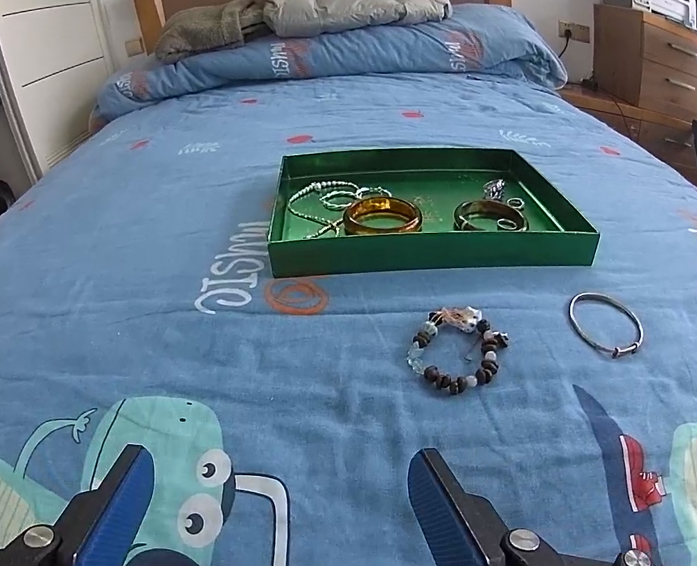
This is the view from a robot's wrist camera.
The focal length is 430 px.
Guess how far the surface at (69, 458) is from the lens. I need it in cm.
approximately 22.3 cm

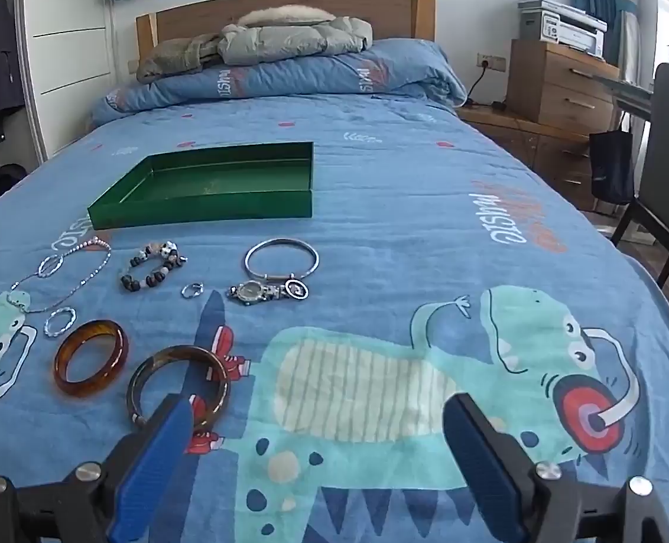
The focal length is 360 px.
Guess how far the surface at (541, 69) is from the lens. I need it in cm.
approximately 131.0 cm

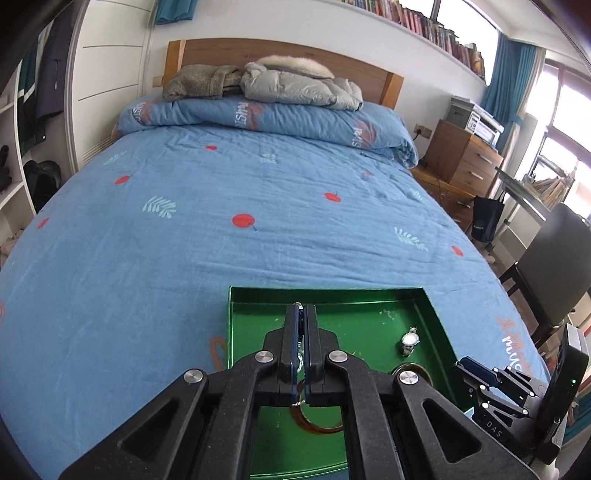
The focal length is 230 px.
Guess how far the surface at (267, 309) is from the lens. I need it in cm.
approximately 28.2 cm

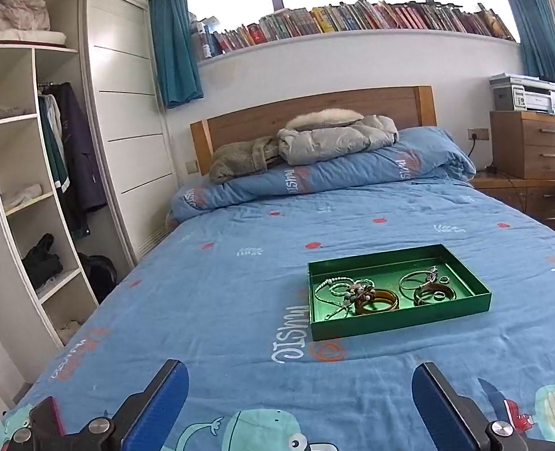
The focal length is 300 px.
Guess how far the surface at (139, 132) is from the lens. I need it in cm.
approximately 169.6 cm

